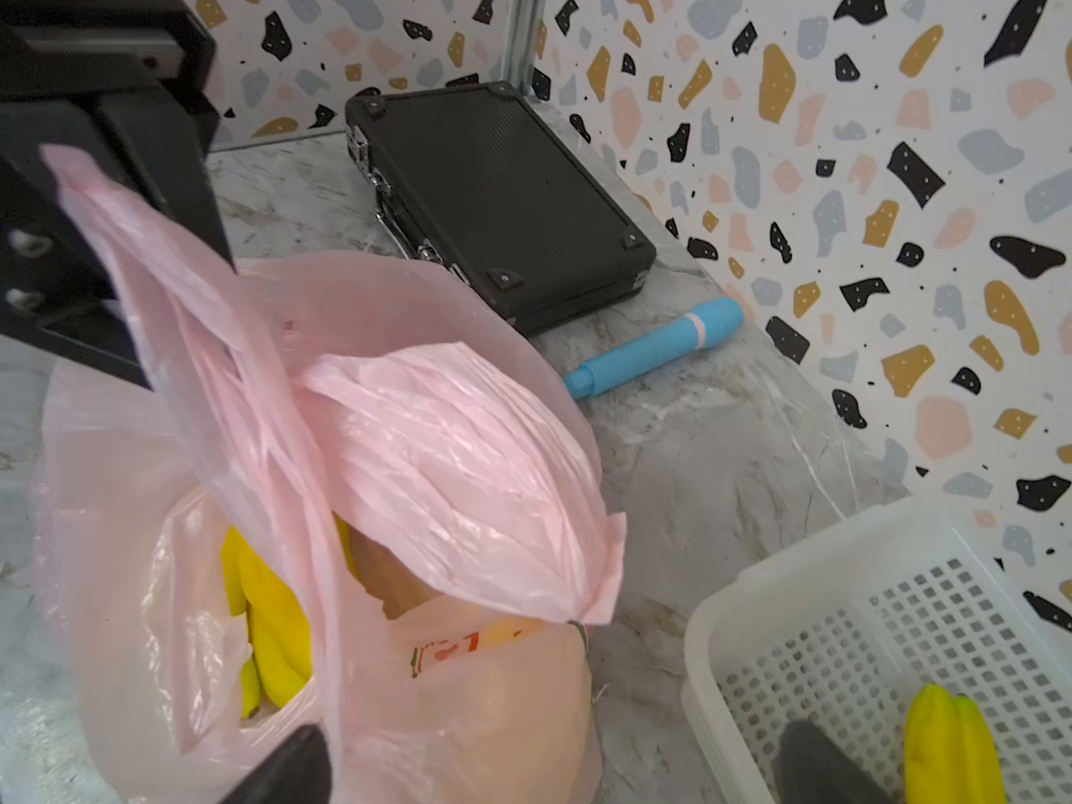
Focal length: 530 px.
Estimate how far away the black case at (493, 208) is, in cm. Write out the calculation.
Physical span ~ 30.6 cm
Edge pixels: (391, 94), (587, 312)
Span in the image = sqrt((587 - 391)**2 + (312 - 94)**2) = 293 px
Depth = focal length * physical span / span in the image = 530 * 30.6 / 293 = 55.4 cm
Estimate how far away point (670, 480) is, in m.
0.48
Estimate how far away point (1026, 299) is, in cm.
43.7
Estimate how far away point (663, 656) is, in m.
0.40
